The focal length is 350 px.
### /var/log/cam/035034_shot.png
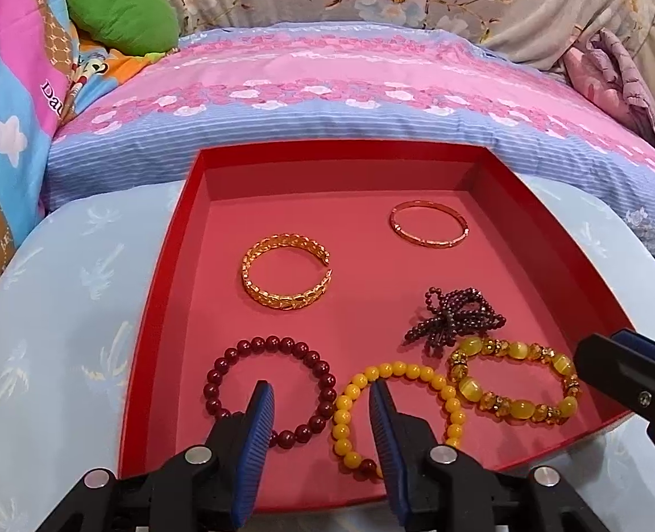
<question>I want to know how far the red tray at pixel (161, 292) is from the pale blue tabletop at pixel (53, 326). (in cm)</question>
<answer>I get 11.4cm.</answer>
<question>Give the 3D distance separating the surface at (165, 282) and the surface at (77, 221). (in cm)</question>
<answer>About 19.4cm, straight-line.</answer>
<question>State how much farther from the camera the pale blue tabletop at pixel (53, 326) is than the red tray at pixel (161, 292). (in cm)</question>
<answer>It's 2.8cm farther away.</answer>
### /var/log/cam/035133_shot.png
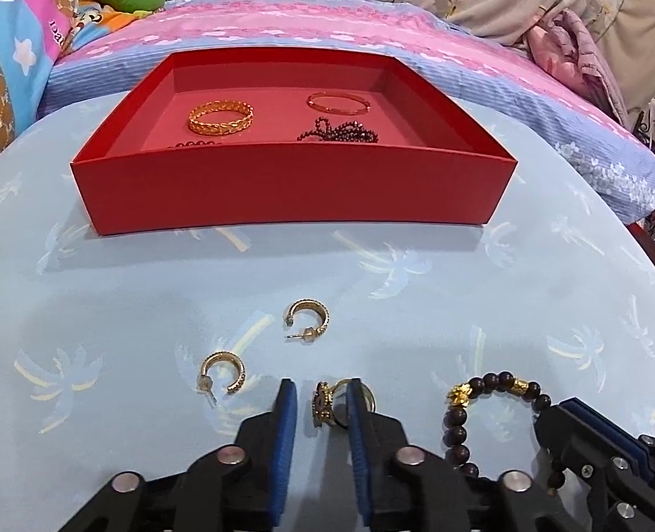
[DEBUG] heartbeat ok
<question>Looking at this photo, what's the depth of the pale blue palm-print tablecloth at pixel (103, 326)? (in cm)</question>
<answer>Around 13.2cm.</answer>
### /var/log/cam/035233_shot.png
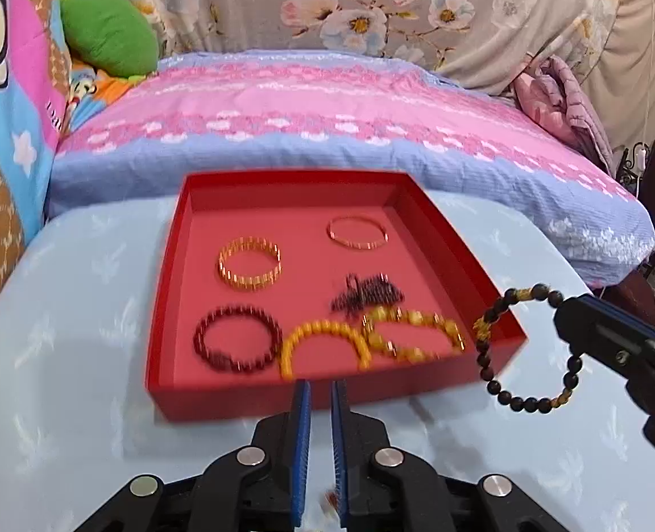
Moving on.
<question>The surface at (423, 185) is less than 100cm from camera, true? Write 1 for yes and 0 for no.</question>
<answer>1</answer>
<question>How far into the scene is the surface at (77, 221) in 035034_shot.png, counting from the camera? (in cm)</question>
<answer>The depth is 26.7cm.</answer>
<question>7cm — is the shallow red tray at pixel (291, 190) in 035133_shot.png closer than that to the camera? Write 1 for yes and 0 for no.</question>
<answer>0</answer>
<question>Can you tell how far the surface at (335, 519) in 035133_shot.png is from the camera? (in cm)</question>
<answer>Roughly 9.4cm from the viewpoint.</answer>
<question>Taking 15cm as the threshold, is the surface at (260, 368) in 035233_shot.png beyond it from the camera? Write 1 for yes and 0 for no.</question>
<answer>1</answer>
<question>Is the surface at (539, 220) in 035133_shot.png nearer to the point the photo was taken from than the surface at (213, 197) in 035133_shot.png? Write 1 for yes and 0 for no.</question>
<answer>0</answer>
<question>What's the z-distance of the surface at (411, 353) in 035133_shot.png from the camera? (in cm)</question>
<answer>Its depth is about 14.3cm.</answer>
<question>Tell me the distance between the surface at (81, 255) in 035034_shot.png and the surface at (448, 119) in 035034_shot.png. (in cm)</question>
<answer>39.2cm</answer>
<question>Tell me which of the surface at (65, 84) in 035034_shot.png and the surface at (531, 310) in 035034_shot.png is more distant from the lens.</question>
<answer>The surface at (65, 84) in 035034_shot.png, I'd say.</answer>
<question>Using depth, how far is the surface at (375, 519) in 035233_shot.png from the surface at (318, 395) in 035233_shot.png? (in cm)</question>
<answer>Roughly 13.1cm.</answer>
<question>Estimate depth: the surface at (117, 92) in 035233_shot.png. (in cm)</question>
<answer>It's about 59.3cm away.</answer>
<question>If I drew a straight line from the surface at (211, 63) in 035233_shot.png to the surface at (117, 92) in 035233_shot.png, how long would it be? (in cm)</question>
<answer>I'd say 34.3cm.</answer>
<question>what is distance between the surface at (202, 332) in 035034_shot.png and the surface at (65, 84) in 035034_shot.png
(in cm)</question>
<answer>Straight line: 46.4cm.</answer>
